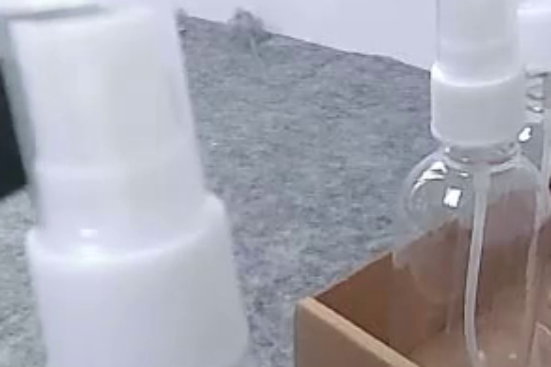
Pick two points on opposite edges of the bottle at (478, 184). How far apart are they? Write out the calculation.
Physical span ≈ 4.0 cm
Opposite edges: (403, 188), (544, 181)
Span in the image = √((544 - 403)² + (188 - 181)²) = 141 px
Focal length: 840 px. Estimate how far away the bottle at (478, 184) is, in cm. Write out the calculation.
Depth = focal length · physical span / span in the image = 840 · 4.0 / 141 = 23.8 cm
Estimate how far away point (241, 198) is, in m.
0.422
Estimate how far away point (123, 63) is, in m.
0.089
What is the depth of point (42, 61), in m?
0.088
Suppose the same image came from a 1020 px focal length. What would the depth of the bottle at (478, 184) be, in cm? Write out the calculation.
Depth = focal length · physical span / span in the image = 1020 · 4.0 / 141 = 28.9 cm
